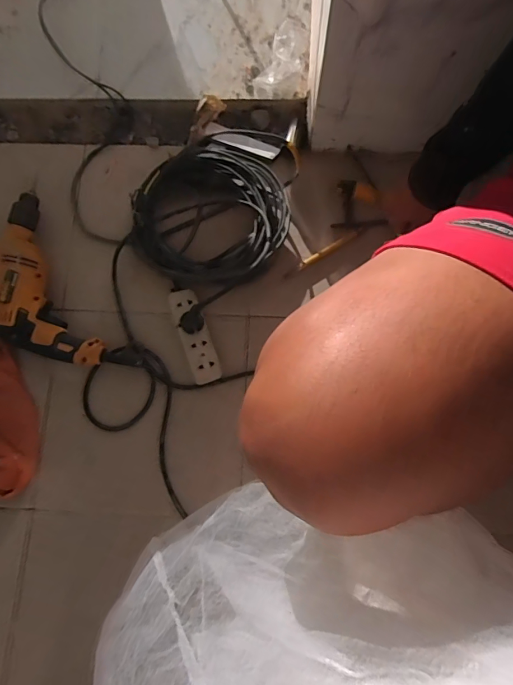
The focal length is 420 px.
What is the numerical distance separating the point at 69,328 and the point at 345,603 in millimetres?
551

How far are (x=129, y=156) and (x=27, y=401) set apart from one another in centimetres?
43.2

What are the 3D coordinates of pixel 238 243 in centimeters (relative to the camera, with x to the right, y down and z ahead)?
(-2.7, -15.4, 64.5)

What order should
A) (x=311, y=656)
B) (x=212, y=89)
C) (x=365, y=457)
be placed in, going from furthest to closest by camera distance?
(x=212, y=89), (x=311, y=656), (x=365, y=457)

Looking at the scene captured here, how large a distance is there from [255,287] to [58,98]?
459 mm

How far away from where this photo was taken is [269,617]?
268 mm

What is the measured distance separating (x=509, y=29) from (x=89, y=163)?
627mm

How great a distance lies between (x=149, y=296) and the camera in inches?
25.87

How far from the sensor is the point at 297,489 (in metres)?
0.219

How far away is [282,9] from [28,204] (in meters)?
0.551

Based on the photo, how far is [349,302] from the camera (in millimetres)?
251

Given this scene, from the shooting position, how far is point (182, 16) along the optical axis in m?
0.737

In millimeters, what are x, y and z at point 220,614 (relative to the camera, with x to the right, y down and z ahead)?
(-24, 183, 281)

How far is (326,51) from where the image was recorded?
52.2 centimetres

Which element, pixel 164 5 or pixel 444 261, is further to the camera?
pixel 164 5

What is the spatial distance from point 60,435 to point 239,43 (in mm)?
711

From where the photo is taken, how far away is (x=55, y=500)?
0.593m

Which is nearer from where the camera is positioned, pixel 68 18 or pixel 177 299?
pixel 177 299

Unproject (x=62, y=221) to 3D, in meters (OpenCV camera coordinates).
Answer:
(-0.313, -0.195, 0.673)

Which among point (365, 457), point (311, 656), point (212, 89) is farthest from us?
point (212, 89)

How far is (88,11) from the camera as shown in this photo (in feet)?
2.370

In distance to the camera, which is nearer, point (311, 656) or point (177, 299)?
point (311, 656)

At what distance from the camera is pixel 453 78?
1.789 ft
